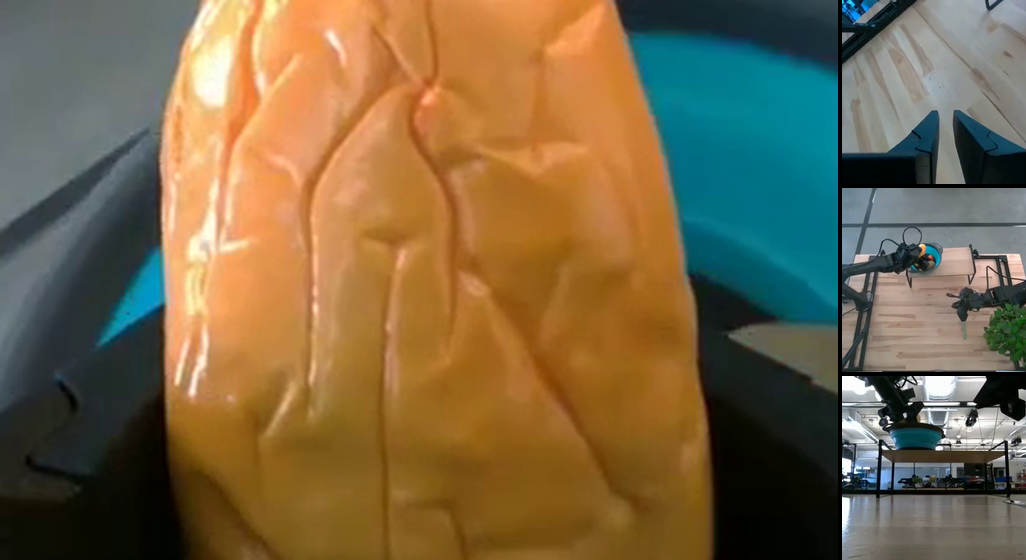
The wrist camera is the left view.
How should the TCP move vertically in its camera image, up or down, to point straight at the yellow-orange fruit located at (432,216)?
As shown by the wrist cam, the gripper reaches the yellow-orange fruit located at (432,216) in aim by moving up.
